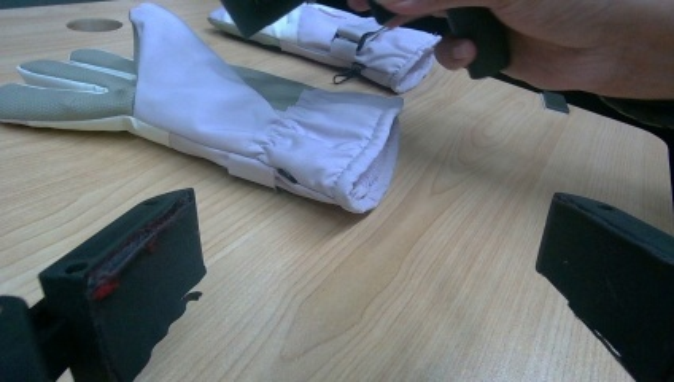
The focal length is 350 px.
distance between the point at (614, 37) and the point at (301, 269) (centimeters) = 17.3
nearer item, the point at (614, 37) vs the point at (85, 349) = point at (85, 349)
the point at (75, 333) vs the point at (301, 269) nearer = point at (75, 333)
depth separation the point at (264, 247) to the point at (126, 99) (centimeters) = 4.1
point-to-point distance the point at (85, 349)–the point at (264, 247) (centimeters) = 10.4
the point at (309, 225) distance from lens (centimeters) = 17.6
